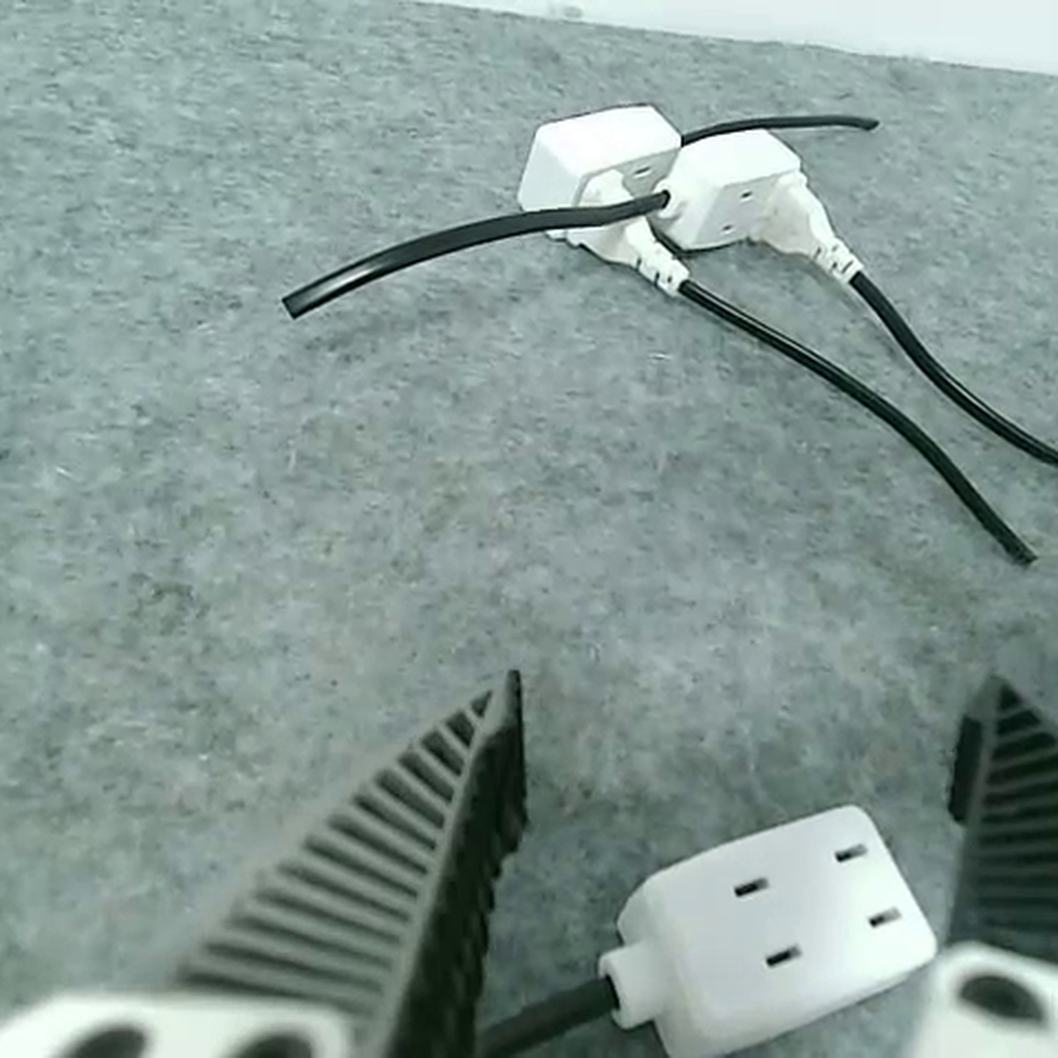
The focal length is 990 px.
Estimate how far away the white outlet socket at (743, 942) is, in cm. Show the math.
Physical size ≈ 5.6 cm
Edge pixels: (618, 996), (902, 875)
Apparent size = √((902 − 618)² + (996 − 875)²) = 309 px
Depth = focal length × physical size ÷ apparent size = 990 × 5.6 ÷ 309 = 17.9 cm
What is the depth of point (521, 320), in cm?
28.2
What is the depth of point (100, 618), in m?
0.19
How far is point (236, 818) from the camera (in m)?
0.17
